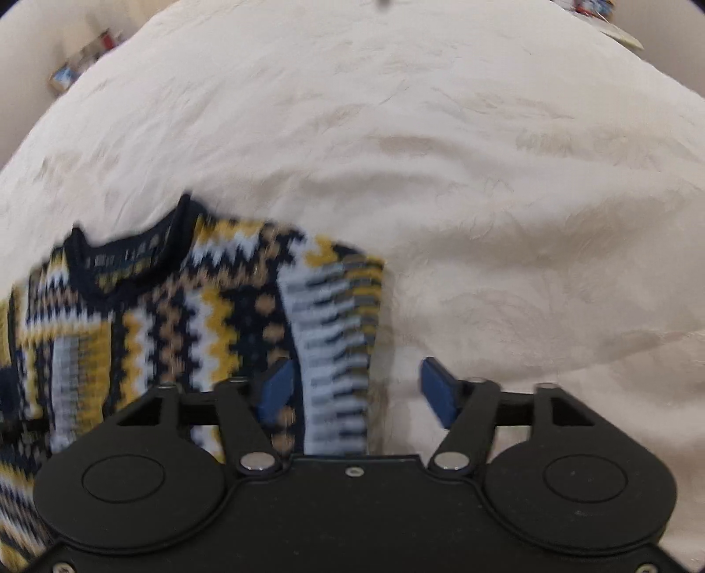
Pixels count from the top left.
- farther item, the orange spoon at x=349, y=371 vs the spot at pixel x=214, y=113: no orange spoon in this image
- bedspread in view: true
- the sweater at x=185, y=318 distance from lens (millimetres): 166
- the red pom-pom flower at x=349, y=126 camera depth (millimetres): can't see any red pom-pom flower
- closest between the spot at pixel x=188, y=300 and the spot at pixel x=390, y=335: spot at pixel x=390, y=335
